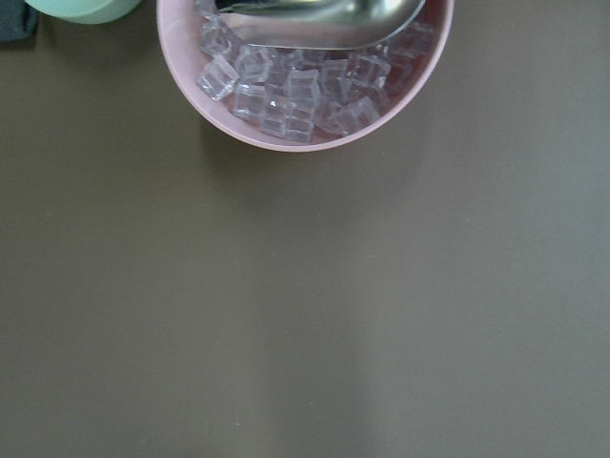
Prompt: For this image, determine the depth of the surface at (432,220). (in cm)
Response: 37.2 cm

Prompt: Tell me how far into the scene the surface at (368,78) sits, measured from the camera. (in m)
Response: 0.334 m

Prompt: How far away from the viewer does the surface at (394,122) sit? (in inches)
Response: 14.8 in

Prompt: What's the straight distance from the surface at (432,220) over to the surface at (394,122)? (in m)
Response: 0.090 m

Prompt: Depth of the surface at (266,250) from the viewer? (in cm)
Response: 39.4 cm

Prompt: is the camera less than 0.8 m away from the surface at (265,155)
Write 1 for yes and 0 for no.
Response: 1

